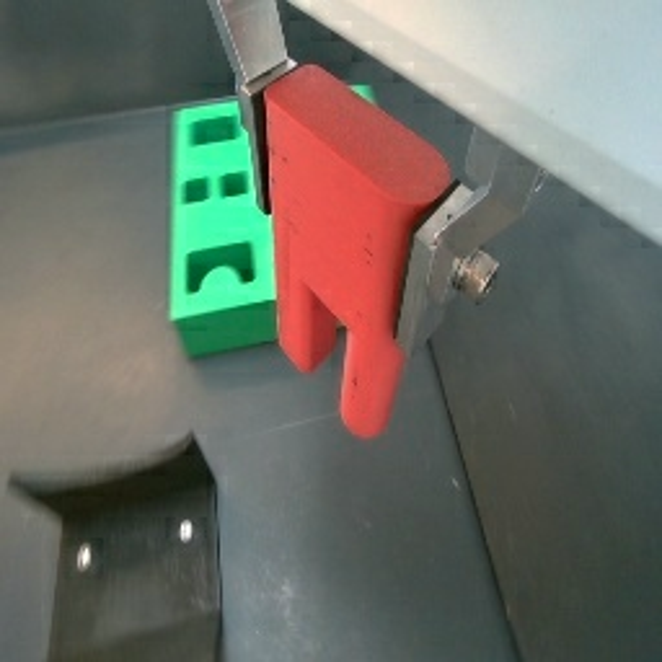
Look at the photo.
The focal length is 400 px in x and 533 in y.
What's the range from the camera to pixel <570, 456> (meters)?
Its depth is about 0.28 m.
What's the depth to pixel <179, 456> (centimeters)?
I'd say 28 cm.
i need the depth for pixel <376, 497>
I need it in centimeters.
33 cm, roughly.
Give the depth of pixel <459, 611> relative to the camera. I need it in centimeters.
It's roughly 30 cm from the lens.
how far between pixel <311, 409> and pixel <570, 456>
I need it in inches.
Somewhere around 8 in.
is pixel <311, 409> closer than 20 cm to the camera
no
